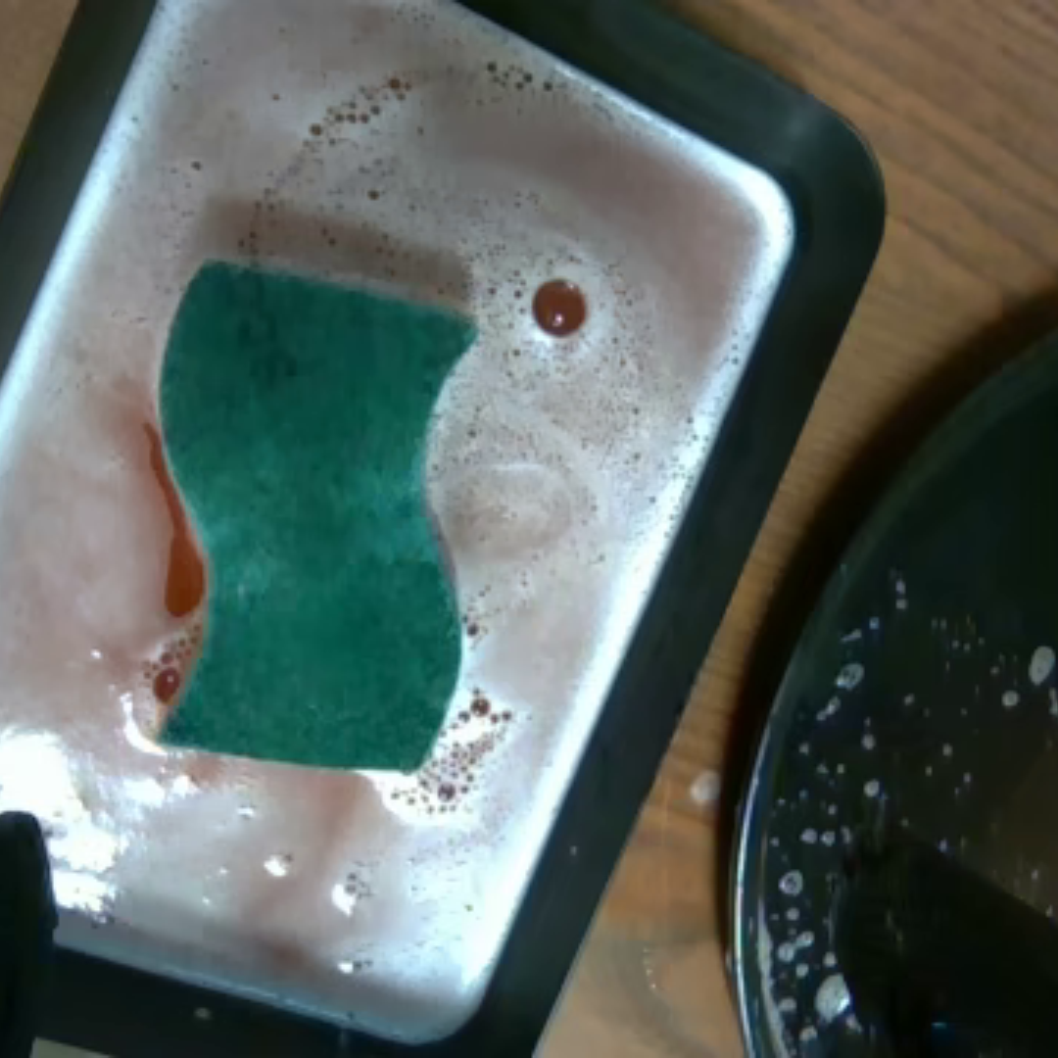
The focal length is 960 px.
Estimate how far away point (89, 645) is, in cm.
24.0
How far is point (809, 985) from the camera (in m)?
0.293
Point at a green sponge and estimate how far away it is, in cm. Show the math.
Location: (310, 362)
Edges: (299, 763), (321, 282)
Apparent size = √((321 - 299)² + (763 - 282)²) = 482 px
Actual size ≈ 11.5 cm
Distance = focal length · actual size / apparent size = 960 · 11.5 / 482 = 22.9 cm
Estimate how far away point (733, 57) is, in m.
0.255
